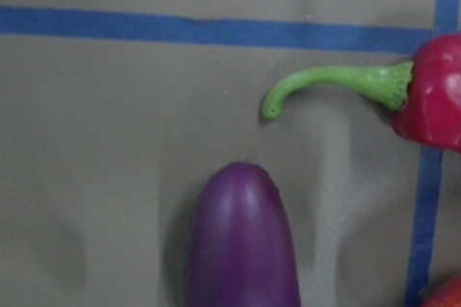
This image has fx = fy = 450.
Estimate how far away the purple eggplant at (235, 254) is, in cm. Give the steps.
Physical size ≈ 3.9 cm
Edges: (189, 254), (293, 254)
Size in pixels = 293 − 189 = 104 px
Depth = focal length × physical size ÷ size in pixels = 450 × 3.9 ÷ 104 = 16.9 cm
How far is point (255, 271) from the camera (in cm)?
15.9
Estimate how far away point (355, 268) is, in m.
0.200
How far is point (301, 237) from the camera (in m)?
0.196
